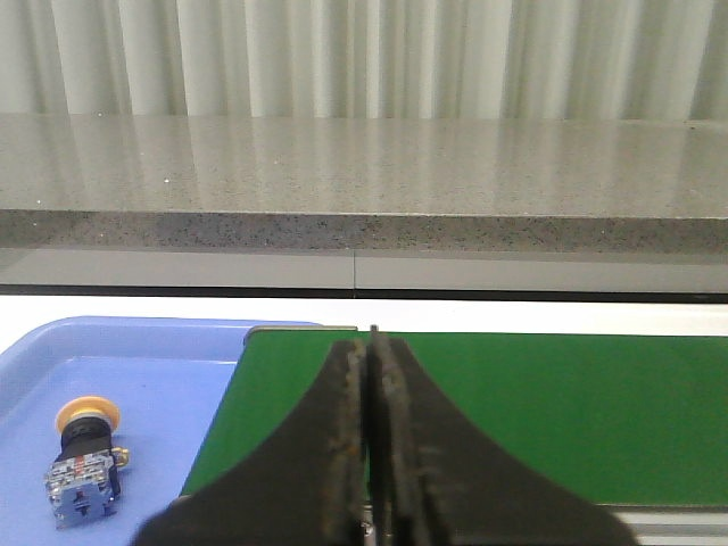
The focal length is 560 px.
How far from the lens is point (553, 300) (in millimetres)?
596

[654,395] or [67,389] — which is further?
[67,389]

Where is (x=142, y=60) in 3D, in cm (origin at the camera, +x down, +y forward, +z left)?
(-35.3, 106.1, 41.9)

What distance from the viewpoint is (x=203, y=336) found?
479mm

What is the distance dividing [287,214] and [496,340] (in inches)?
10.32

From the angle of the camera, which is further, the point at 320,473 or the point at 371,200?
the point at 371,200

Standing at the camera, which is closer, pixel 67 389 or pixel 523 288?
pixel 67 389

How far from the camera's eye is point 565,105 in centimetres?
103.2

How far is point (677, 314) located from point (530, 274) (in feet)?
0.48

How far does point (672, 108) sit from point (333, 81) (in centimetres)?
62.0

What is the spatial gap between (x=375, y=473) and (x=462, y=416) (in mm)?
30

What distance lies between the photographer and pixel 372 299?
0.60 m

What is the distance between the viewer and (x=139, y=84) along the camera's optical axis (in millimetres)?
1073

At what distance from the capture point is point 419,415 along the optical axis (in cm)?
8.4

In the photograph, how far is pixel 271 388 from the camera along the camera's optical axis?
33.9 centimetres

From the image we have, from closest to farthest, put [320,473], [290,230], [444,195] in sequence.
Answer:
[320,473] < [290,230] < [444,195]

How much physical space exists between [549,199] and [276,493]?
58.4cm

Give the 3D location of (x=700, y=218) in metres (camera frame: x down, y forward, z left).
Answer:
(-0.028, 0.545, -0.325)

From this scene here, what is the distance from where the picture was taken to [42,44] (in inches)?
42.06

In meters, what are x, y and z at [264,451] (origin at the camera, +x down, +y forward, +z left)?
(0.027, 0.075, 0.013)

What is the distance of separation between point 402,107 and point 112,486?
877 millimetres

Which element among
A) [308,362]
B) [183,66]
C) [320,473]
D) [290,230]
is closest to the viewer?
[320,473]

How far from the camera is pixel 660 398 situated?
33.0 centimetres
